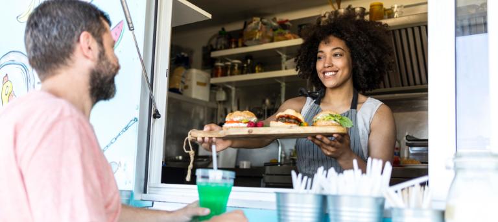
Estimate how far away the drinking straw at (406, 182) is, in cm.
92.9
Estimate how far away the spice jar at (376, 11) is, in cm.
363.5
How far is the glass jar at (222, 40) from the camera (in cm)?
499.2
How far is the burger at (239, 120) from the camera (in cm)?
193.6
